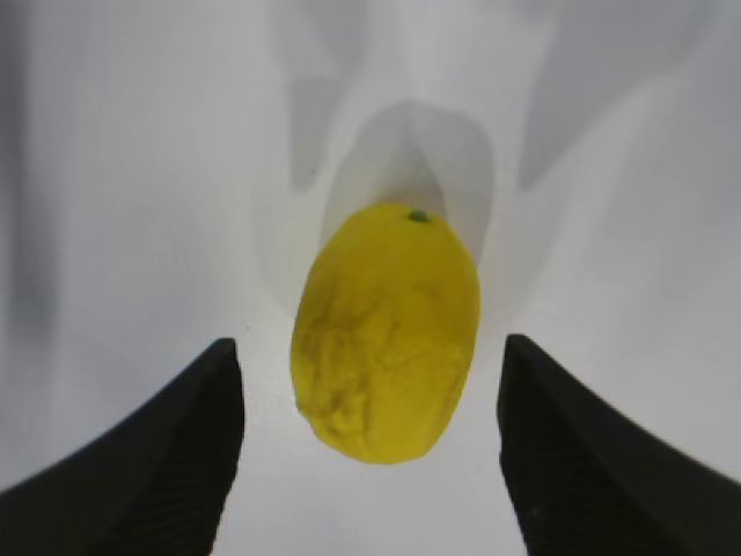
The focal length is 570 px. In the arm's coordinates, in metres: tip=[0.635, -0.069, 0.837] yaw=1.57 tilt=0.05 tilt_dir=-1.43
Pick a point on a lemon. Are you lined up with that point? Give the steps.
Lemon: pixel (389, 337)
Going straight down, the gripper lands at: (368, 355)
Offset right in the image ≈ 0.005 m
Offset up in the image ≈ 0.005 m
Image right, in the arm's axes = (cos(yaw), sin(yaw)) = (cos(1.57), sin(1.57)) = (0.001, 1.000)
Image up, in the arm's axes = (-sin(yaw), cos(yaw)) = (-1.000, 0.001)
Move = offset right · image right + offset up · image up = 0.005 · (0.001, 1.000) + 0.005 · (-1.000, 0.001) = (-0.005, 0.005) m
Goal = tip + move = (0.635, -0.069) + (-0.005, 0.005) = (0.630, -0.064) m
Length of the move = √((-0.005)² + 0.005²) = 0.007 m
Lined up (within 0.02 m)? 0.007 < 0.02, so yes
